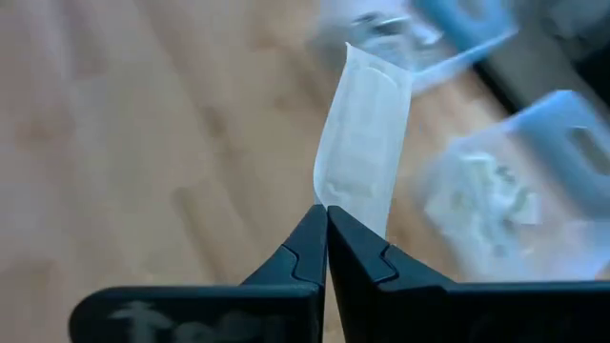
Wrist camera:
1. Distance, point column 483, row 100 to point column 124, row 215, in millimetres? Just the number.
424
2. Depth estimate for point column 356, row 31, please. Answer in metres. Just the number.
0.322
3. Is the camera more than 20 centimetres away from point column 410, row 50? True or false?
True
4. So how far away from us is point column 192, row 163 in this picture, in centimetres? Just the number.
26.2
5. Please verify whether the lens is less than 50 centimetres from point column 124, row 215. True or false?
True
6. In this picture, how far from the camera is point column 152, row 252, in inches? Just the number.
9.0
